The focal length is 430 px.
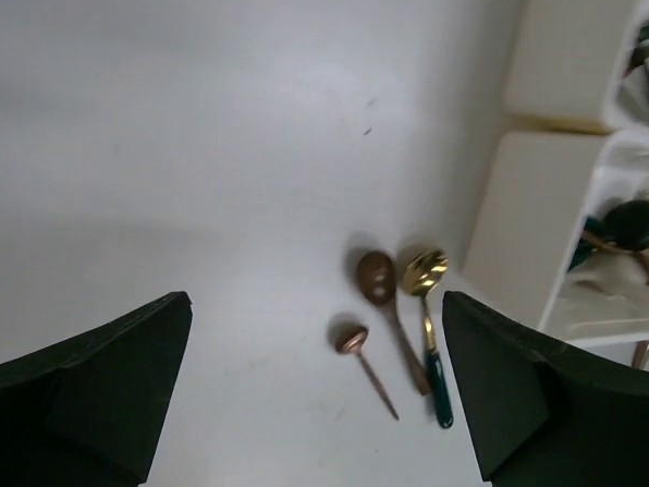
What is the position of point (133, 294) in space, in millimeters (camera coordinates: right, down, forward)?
(-116, 31, 257)

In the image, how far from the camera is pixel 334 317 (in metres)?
0.318

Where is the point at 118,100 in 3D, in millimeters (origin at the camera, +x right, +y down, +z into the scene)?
(-109, -75, 226)

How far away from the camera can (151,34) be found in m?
0.224

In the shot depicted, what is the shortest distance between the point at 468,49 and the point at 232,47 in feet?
0.540

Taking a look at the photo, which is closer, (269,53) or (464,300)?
(464,300)

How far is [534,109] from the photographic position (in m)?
0.301

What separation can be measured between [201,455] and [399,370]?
0.555ft

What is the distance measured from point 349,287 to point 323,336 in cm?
4.2

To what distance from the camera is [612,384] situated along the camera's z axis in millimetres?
65

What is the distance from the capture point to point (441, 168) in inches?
12.46

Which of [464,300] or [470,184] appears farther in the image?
[470,184]

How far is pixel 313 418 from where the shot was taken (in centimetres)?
33.9

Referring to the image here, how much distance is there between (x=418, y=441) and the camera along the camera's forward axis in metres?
0.398

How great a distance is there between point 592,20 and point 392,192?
0.157 metres

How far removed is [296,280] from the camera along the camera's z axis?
0.297 m

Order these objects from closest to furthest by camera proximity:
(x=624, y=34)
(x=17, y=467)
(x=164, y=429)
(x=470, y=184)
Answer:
(x=17, y=467), (x=624, y=34), (x=164, y=429), (x=470, y=184)

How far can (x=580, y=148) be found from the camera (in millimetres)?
262

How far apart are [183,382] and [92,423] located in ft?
0.685

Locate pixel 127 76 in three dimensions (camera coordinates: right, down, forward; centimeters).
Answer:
(-10.3, -8.7, 22.5)

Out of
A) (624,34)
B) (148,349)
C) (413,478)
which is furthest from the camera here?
(413,478)

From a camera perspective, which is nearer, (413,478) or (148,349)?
(148,349)

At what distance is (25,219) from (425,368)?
31.2cm
